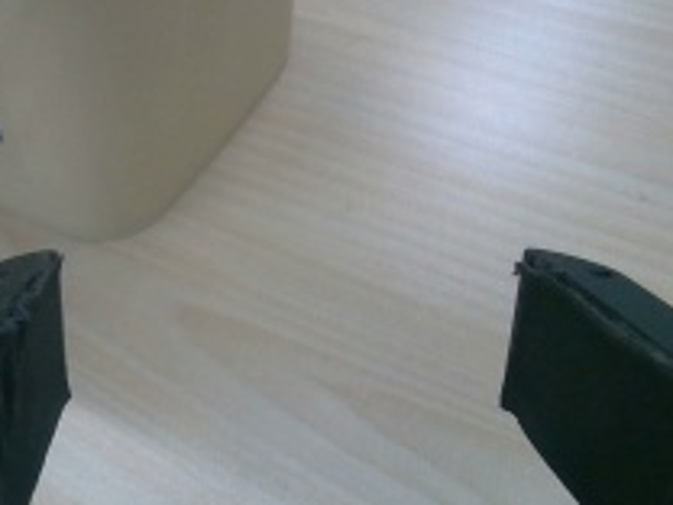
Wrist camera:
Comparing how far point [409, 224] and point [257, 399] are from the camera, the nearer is point [257, 399].
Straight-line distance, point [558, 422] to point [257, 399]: 0.122 meters.
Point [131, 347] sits 0.208 meters from the camera.
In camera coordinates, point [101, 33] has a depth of 0.174 meters.
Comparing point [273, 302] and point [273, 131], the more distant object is point [273, 131].
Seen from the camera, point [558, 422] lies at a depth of 0.092 meters.
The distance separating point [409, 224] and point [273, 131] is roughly 0.067 meters.
